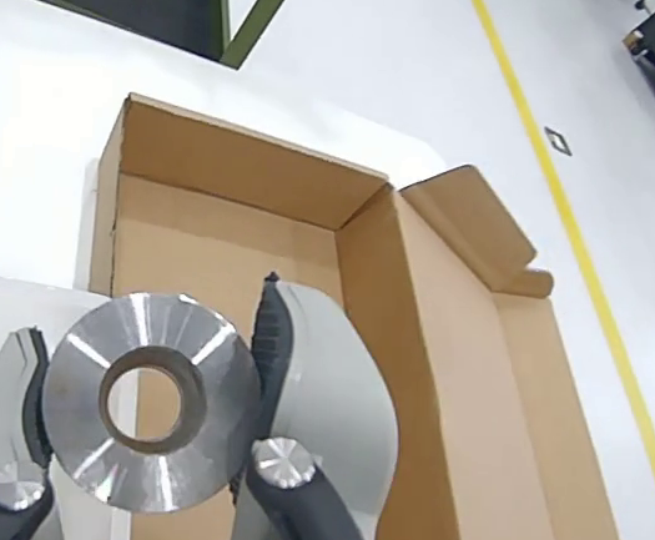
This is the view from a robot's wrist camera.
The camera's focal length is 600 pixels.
Under 0.8m from the camera, pixel x=470, y=508? (yes/no) Answer: Yes.
Find the depth of pixel x=362, y=177. Tell me briefly. Answer: Pixel x=362, y=177 lies at roughly 0.476m from the camera.
Work out which of pixel x=186, y=528 and pixel x=215, y=130 is closer to the camera. Tell me briefly. Answer: Of the two, pixel x=186, y=528 and pixel x=215, y=130, the one nearest the camera is pixel x=186, y=528.
Which object has the greater depth, pixel x=354, y=322 or pixel x=399, y=472? Tell me briefly. Answer: As for pixel x=354, y=322 and pixel x=399, y=472, the farther away is pixel x=354, y=322.
